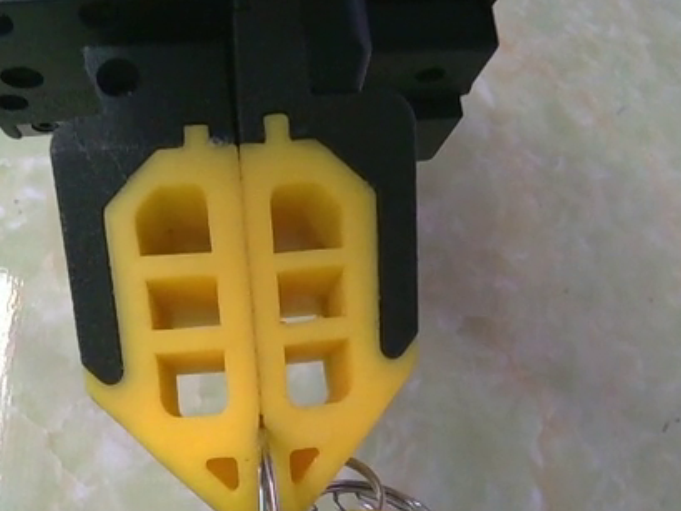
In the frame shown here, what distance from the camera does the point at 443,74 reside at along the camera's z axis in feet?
0.430

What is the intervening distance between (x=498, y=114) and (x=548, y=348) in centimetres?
14.3

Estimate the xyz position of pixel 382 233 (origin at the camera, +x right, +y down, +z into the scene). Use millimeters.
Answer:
(6, -3, 100)

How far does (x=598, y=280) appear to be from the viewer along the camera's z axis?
349 mm

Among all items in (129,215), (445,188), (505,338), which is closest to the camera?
(129,215)

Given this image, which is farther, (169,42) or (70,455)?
(70,455)

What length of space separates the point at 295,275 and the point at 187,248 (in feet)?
0.067

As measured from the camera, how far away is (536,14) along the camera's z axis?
1.421ft

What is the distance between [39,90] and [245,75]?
40 millimetres

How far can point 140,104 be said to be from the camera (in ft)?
0.309

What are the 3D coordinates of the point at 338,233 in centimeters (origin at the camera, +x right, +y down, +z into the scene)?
(0.0, -0.3, 10.1)

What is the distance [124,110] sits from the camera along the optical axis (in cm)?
9.4

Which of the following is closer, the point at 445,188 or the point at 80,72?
the point at 80,72

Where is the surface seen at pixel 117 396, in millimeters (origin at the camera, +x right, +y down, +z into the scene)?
(-33, 21, 94)

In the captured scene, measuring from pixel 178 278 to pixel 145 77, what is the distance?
3.0 centimetres

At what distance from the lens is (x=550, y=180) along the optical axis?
0.373 m

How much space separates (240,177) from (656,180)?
1.165ft

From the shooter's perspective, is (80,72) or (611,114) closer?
(80,72)

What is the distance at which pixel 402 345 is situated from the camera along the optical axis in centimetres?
10.2

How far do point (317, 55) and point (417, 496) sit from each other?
0.228 m

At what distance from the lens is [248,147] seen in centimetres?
9.5

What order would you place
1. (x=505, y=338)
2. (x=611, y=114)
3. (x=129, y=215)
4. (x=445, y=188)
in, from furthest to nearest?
(x=611, y=114) → (x=445, y=188) → (x=505, y=338) → (x=129, y=215)

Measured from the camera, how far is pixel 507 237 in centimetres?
34.9
